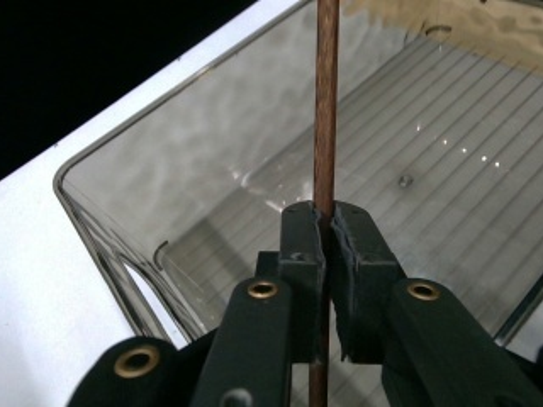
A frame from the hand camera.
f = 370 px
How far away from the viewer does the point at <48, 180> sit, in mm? 281
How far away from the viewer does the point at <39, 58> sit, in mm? 358
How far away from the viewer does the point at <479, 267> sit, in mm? 162
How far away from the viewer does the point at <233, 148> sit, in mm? 208
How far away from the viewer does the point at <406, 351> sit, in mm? 59
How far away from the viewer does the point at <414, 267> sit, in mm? 170
